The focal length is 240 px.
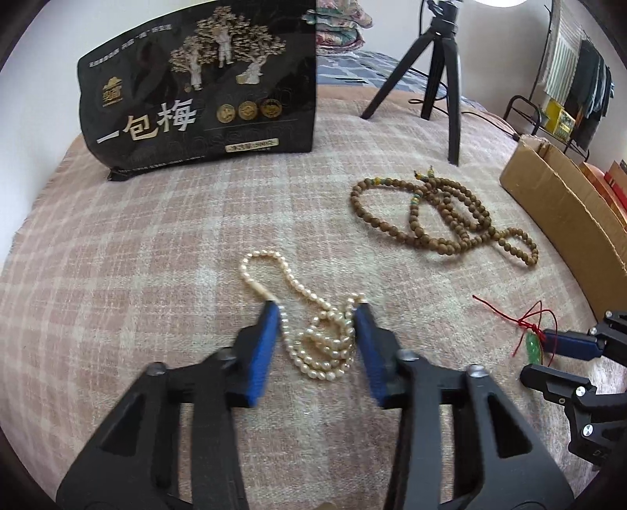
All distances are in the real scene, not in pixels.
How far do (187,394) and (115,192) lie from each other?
0.701ft

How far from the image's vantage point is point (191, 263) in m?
0.132

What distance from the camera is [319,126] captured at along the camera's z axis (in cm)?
24.7

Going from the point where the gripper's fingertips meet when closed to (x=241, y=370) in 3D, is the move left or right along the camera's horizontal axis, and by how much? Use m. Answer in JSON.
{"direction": "left", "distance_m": 0.024}

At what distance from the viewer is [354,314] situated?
4.56 inches

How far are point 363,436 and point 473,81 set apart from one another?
2.121 m

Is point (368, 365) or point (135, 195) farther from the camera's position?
point (135, 195)

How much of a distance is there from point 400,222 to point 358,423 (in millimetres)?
128

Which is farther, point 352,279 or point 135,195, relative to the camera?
point 135,195

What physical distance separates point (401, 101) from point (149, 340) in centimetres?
45.5

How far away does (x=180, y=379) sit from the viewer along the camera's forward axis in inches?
2.54

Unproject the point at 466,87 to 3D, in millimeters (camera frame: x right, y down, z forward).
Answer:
(1161, -1218, 1263)

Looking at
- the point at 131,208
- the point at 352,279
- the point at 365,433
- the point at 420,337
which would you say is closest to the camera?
the point at 365,433

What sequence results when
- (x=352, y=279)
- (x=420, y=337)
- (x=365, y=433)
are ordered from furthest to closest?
(x=352, y=279) → (x=420, y=337) → (x=365, y=433)

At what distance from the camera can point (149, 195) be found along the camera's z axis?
16.9cm

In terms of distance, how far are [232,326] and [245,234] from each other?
60 mm

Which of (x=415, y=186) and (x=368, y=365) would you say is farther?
(x=415, y=186)

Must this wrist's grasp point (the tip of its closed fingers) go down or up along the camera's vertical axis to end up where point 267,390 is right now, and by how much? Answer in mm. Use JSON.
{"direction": "down", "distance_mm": 30}

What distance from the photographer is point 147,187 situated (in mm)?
176

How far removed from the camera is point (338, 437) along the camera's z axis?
0.082 meters

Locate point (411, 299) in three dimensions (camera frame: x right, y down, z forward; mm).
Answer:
(54, 29, 126)

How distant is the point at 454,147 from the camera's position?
9.01 inches

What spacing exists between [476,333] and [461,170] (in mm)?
184

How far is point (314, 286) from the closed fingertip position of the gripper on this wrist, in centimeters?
1.4

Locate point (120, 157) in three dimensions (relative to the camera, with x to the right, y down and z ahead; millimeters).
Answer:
(-192, -89, 169)

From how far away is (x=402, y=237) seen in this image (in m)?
0.147

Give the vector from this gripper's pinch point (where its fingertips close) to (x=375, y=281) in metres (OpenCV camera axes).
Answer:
(0.035, -0.015, 0.002)
